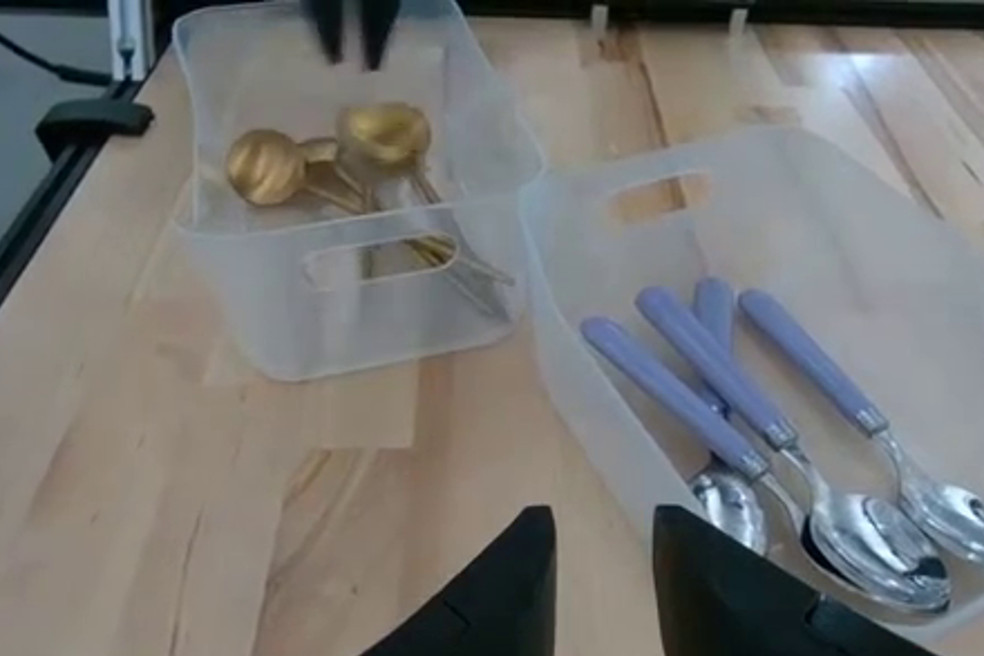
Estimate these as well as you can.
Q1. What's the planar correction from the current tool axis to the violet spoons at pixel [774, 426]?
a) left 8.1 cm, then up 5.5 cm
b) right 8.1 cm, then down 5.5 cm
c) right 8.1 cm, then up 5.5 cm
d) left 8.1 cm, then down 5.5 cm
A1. b) right 8.1 cm, then down 5.5 cm

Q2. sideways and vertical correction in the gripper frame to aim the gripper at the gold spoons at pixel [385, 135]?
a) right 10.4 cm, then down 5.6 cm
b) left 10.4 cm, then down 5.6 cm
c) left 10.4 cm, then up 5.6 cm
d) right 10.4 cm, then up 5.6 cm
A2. c) left 10.4 cm, then up 5.6 cm

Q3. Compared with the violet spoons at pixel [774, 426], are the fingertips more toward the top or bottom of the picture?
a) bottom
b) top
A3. a) bottom

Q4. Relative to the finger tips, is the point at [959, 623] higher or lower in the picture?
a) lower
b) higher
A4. a) lower

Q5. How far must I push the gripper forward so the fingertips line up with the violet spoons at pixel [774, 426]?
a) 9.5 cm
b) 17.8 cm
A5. b) 17.8 cm

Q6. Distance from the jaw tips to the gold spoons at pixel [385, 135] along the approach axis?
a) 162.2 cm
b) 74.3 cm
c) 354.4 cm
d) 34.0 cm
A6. d) 34.0 cm

